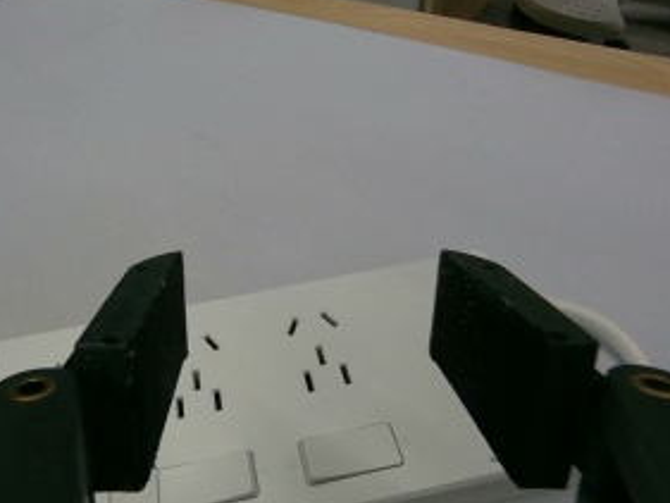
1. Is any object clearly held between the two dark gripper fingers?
No, the fingers are open, and nothing is clearly held between them.
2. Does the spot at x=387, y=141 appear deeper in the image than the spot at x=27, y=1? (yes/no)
No.
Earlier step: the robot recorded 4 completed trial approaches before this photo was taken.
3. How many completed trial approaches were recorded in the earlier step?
The earlier step recorded 4 completed trial approaches.
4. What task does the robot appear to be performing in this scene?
The gripper appears to be positioned over a white power strip, possibly to grasp it or interact with it.
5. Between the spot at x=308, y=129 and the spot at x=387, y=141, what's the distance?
Approx. 4.8 cm.
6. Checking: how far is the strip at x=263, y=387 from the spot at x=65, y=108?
Approx. 27.2 cm.
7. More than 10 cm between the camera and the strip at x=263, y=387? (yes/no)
Yes.
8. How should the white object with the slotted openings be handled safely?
It should be gripped by its outer casing, without inserting anything conductive into the slots or pulling on the cable.
